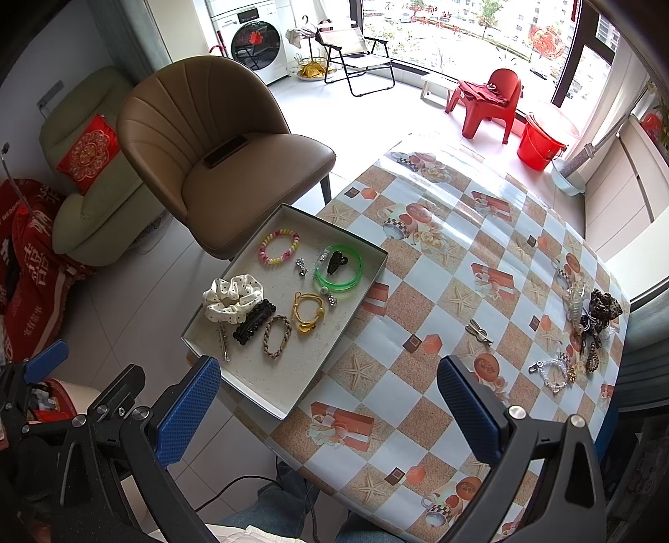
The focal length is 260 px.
- From this vantage point, how far off is the brown chair near (234,155)?
- The camera is 73.6 centimetres from the brown chair near (234,155).
- How long would a straight line from the white dotted scrunchie near (232,299) to the brown chair near (234,155) be?
- Looks like 59.8 centimetres.
- What's the depth to the black hair clip near (254,322)?
- Around 38.0 centimetres.
- What's the z-distance of the white dotted scrunchie near (232,299) from the camera?
- It's roughly 38.2 centimetres from the lens.
- Say the depth of the small metal clip near (479,331).
- Estimated at 35.6 centimetres.
- Find out if the shallow white tray near (289,401) is farther than 50 centimetres from the camera
- No.
